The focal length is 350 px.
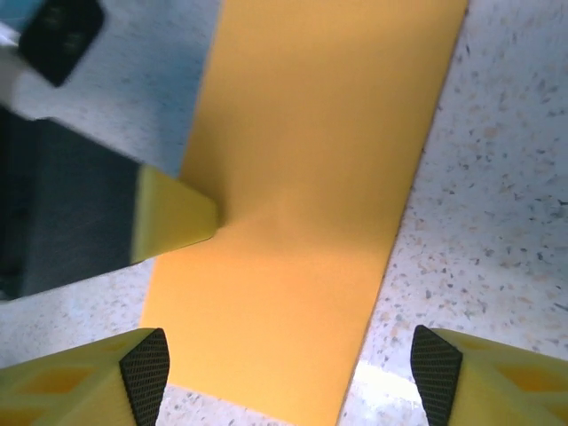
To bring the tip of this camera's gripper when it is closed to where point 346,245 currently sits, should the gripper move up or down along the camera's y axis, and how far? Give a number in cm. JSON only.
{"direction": "up", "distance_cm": 2.2}

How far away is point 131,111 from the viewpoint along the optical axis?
245mm

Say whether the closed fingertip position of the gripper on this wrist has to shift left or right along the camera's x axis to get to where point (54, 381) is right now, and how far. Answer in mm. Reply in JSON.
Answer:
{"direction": "left", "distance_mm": 48}

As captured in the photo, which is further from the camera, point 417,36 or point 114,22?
point 114,22

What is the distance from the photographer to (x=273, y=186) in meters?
0.17

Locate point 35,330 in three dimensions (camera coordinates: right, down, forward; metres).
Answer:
(-0.253, 0.115, 0.348)

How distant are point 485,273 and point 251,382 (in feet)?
0.42

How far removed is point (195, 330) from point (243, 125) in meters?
0.12

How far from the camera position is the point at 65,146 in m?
0.12

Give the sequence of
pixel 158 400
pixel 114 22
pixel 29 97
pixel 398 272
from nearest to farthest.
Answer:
pixel 158 400, pixel 398 272, pixel 114 22, pixel 29 97

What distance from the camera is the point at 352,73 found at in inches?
5.88

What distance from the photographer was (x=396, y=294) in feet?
0.47

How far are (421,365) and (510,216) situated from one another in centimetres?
6.6

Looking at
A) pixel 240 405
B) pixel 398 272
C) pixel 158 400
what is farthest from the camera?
pixel 240 405

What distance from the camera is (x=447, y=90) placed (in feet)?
0.42

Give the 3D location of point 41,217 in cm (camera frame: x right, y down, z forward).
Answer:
(-8.2, 0.0, 11.5)

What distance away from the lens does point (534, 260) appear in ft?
0.38

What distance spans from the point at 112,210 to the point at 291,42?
0.11 m

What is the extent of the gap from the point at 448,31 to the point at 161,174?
0.390ft

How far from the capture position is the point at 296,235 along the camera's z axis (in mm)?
165

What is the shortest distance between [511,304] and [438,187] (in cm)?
4.8

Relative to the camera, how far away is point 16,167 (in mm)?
117

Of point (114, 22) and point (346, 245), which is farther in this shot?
point (114, 22)

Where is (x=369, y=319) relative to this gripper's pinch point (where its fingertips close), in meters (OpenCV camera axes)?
(0.035, 0.010, 0.056)

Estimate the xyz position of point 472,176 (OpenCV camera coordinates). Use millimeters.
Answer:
(68, -15, 126)

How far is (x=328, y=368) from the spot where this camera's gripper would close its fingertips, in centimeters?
7.9

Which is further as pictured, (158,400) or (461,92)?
(461,92)
